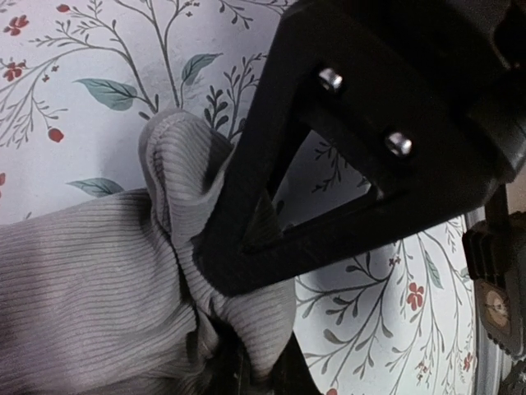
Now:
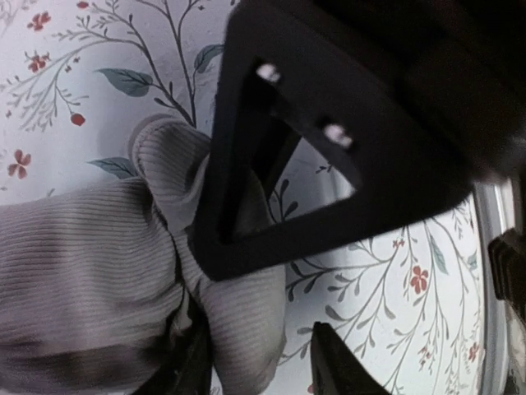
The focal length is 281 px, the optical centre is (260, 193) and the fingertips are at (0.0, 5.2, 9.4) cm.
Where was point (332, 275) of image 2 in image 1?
[331, 298]
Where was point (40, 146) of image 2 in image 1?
[15, 165]
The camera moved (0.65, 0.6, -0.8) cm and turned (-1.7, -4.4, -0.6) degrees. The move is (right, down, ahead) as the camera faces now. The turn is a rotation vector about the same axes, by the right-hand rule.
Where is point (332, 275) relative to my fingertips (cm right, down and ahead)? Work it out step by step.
Same point in image 1: (331, 298)
Lens distortion: too large to triangulate
Estimated depth: about 12.4 cm
Right of the camera: about 3.4 cm
Down from the camera: about 3.8 cm
From the fingertips = (right, down, depth) - fingertips = (3.4, 3.8, 12.4) - (0.0, 5.2, 9.4) = (3.4, -1.4, 3.0) cm
Between the fingers? no
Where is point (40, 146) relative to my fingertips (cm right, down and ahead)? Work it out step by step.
Same point in image 1: (15, 165)
Lens distortion: too large to triangulate
Estimated depth: about 10.1 cm
Right of the camera: about -10.2 cm
Down from the camera: about -2.2 cm
From the fingertips = (right, down, depth) - fingertips = (-10.2, -2.2, 10.1) - (0.0, 5.2, 9.4) = (-10.2, -7.4, 0.7) cm
Between the fingers? no
